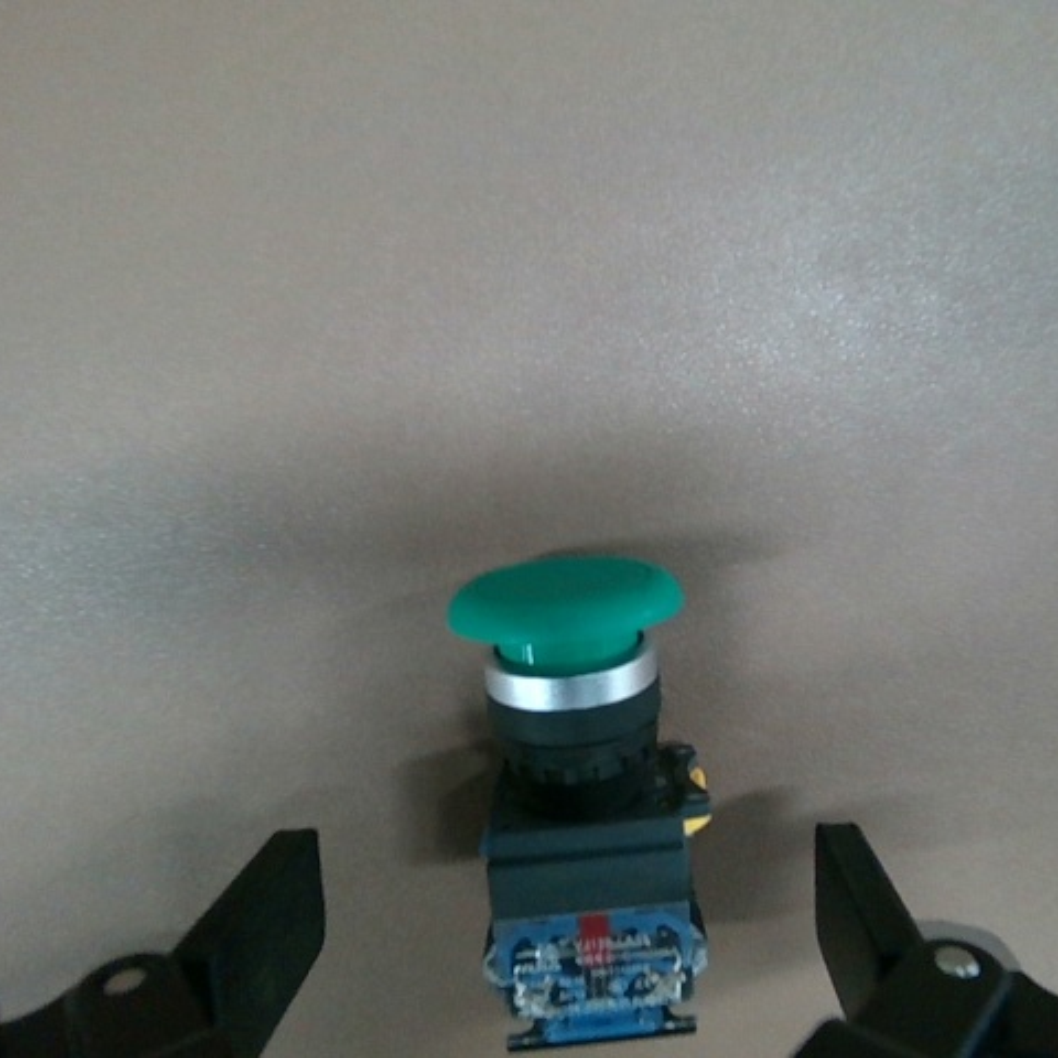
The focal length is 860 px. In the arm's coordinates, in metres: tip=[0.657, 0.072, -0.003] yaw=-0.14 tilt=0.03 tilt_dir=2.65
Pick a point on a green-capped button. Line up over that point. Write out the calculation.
Green-capped button: at (576, 772)
Going straight down, the gripper lands at: (568, 842)
Gap right in the image ≈ 0.003 m
Gap up in the image ≈ 0.021 m
Image right, in the arm's axes = (cos(yaw), sin(yaw)) = (cos(-0.14), sin(-0.14)) = (0.990, -0.140)
Image up, in the arm's axes = (-sin(yaw), cos(yaw)) = (0.140, 0.990)
Move = gap right × image right + gap up × image up = 0.003 × (0.990, -0.140) + 0.021 × (0.140, 0.990) = (0.006, 0.020) m
Goal = tip + move = (0.657, 0.072) + (0.006, 0.020) = (0.663, 0.092) m
Length of the move = √(0.006² + 0.020²) = 0.021 m
Lined up to begin with (within 0.02 m)? 0.021 ≥ 0.02, so no
